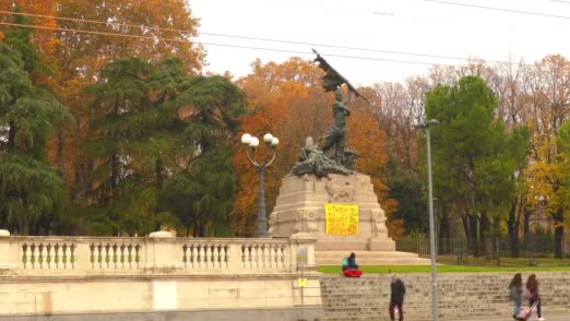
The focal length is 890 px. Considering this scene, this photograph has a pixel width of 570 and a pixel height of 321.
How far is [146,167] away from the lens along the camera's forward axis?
4961 cm

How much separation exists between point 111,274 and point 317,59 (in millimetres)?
19002

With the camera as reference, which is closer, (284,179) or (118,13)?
(284,179)

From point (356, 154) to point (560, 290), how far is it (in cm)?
1136

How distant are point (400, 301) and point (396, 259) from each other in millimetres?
10750

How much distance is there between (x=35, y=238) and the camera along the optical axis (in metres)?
23.2

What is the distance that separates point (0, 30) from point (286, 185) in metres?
19.0

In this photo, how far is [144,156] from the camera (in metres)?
48.9

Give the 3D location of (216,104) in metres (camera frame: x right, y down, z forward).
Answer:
(-4.08, -3.36, 52.88)

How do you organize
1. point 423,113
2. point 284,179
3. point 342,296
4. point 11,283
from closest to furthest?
point 11,283 < point 342,296 < point 284,179 < point 423,113

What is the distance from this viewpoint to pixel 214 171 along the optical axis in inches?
1995

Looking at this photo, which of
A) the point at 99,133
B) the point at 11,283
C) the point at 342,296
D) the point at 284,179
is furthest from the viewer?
the point at 99,133

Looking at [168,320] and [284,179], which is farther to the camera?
[284,179]

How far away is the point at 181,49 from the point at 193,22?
2.50m

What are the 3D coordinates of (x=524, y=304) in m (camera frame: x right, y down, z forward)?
(7.78, 4.66, 28.82)

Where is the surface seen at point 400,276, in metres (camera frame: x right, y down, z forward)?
(4.16, 4.20, 31.99)

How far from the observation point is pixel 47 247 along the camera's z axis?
23533 millimetres

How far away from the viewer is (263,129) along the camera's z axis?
175 feet

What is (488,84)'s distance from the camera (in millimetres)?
65774

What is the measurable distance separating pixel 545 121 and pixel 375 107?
1238 cm

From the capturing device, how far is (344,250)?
125 feet

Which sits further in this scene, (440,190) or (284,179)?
(440,190)

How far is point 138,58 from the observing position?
50800 mm
